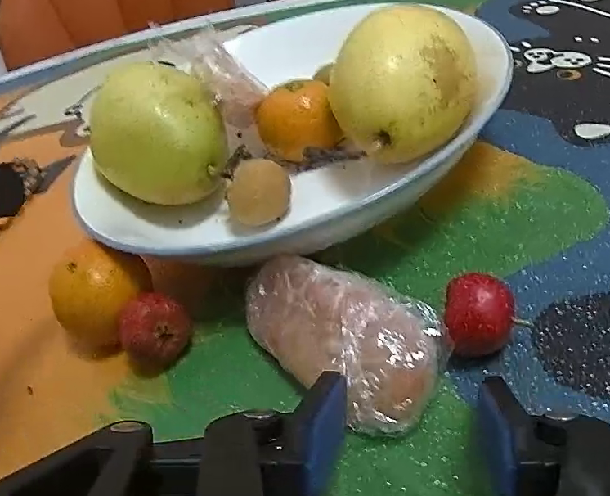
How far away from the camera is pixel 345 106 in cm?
23.4

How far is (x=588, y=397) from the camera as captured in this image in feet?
0.516

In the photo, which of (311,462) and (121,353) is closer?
(311,462)

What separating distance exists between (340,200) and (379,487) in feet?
0.418

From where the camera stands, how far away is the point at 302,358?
188 mm

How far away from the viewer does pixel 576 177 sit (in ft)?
0.749

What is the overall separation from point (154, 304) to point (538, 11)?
1.013 feet

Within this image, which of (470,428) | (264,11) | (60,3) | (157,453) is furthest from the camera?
(60,3)

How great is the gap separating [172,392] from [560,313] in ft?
0.445

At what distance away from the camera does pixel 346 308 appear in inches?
7.13

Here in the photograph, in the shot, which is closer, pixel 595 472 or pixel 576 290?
pixel 595 472

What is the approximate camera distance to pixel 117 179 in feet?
0.880

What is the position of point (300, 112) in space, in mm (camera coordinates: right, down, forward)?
(-3, -59, 264)

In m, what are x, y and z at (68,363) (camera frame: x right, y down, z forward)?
(-0.101, 0.048, 0.241)

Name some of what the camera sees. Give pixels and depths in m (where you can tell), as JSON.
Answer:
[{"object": "white plate", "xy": [339, 197]}, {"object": "brown longan", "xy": [257, 191], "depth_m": 0.244}, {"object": "plastic-wrapped fruit", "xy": [349, 340], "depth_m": 0.175}]

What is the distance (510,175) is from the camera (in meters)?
0.243

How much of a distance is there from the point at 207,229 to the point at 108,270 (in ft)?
0.184

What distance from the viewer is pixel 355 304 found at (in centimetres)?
18.1
